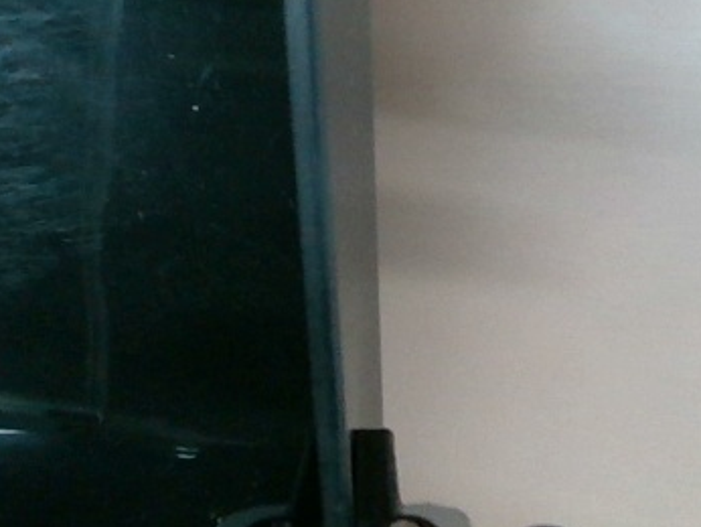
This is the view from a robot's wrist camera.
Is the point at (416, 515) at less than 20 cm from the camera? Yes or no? yes
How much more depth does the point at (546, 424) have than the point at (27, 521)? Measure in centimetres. 7.0
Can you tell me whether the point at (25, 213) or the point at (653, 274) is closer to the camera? point at (25, 213)
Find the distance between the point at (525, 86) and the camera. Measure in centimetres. 27.9
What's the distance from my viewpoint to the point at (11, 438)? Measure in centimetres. 24.9
